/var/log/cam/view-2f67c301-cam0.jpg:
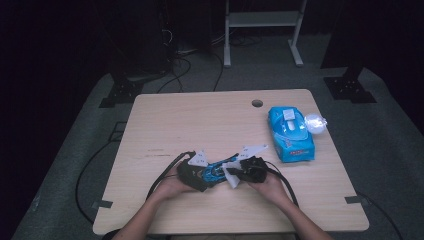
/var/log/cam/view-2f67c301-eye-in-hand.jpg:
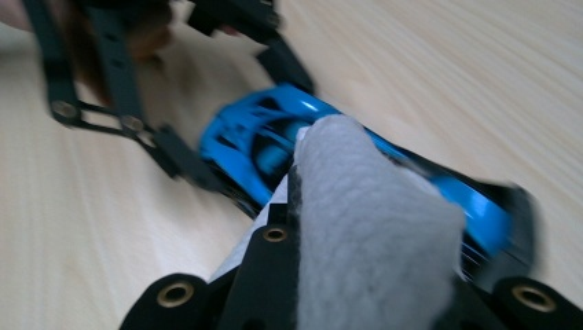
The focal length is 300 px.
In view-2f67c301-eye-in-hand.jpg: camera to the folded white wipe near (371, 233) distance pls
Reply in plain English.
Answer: Relative to the camera, the folded white wipe near (371, 233) sits at a depth of 6.3 centimeters.
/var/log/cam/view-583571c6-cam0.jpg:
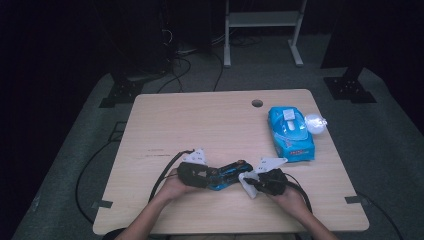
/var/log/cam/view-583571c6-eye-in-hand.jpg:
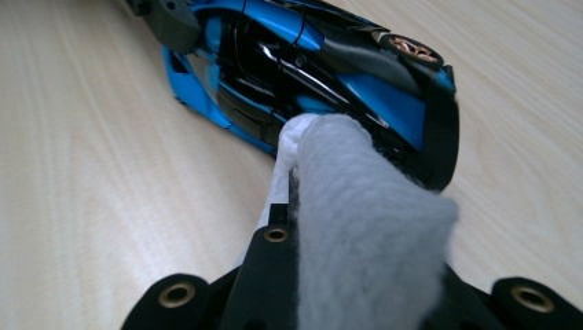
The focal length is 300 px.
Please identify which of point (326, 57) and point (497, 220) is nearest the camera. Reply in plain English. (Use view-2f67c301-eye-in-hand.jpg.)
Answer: Depth-wise, of point (326, 57) and point (497, 220), the nearer is point (497, 220).
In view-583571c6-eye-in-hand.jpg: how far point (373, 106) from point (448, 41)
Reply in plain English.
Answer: The distance from point (373, 106) to point (448, 41) is 14.2 centimeters.
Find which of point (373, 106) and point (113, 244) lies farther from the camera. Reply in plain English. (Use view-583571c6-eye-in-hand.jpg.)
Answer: Of the pair point (373, 106) and point (113, 244), the one farther out is point (113, 244).
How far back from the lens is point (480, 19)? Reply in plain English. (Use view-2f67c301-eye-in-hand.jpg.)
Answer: Point (480, 19) is at a depth of 22.0 centimeters.
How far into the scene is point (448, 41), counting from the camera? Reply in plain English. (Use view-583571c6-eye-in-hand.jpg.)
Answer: In camera coordinates, point (448, 41) has a depth of 19.5 centimeters.
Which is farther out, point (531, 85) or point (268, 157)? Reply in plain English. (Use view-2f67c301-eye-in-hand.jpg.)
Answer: In terms of distance to the camera, between point (531, 85) and point (268, 157) the larger belongs to point (531, 85).
